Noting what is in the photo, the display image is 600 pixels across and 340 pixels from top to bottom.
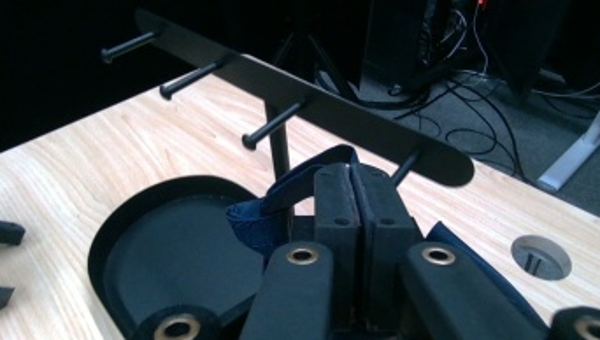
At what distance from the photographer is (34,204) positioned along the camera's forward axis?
42.2 cm

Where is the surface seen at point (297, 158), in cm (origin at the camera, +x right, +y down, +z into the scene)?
(-0.2, -1.3, 45.3)

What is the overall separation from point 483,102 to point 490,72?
0.210m

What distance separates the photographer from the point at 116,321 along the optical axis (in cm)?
28.8

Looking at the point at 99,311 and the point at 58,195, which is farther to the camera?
the point at 58,195

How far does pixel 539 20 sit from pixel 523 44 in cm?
13.1

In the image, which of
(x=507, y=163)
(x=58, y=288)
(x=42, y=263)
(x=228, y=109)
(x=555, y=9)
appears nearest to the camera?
(x=58, y=288)

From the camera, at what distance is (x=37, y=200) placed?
1.394ft

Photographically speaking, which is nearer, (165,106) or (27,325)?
(27,325)

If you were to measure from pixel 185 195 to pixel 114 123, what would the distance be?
0.663 feet

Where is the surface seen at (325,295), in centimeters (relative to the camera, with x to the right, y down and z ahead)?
(0.4, 2.0, 6.1)

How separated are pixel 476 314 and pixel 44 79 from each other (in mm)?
1075

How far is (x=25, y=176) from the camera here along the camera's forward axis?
45.8 centimetres

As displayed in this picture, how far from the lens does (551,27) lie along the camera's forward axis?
1231mm

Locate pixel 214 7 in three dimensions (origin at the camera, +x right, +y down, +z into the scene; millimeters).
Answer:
(-274, -527, 1266)

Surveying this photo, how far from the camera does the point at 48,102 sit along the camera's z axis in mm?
933

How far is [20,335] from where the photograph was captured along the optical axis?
30.8 centimetres

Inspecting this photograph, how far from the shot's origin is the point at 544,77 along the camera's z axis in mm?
1787

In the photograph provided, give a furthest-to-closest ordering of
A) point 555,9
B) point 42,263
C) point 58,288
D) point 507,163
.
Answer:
1. point 507,163
2. point 555,9
3. point 42,263
4. point 58,288

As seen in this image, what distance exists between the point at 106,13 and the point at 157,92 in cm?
51.6

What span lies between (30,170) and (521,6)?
1692 mm

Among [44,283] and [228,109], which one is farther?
[228,109]

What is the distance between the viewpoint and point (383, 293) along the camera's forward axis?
80 millimetres
